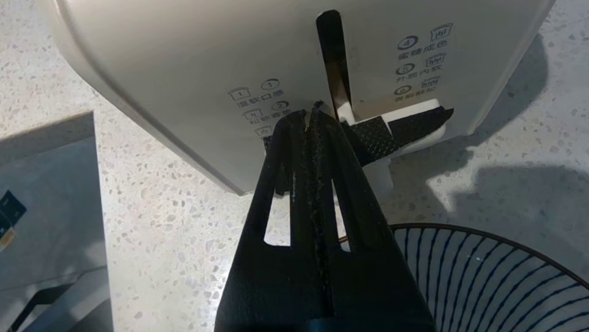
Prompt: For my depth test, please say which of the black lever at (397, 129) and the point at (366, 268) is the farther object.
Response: The black lever at (397, 129)

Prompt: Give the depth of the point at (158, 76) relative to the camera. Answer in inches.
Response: Approximately 3.6 inches

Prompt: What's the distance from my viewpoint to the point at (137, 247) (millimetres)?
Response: Approximately 236 millimetres

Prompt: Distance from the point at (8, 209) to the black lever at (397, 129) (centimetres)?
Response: Approximately 143.9 centimetres

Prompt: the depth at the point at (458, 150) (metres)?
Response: Approximately 0.224 metres

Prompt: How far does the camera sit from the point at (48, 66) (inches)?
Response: Approximately 10.8 inches

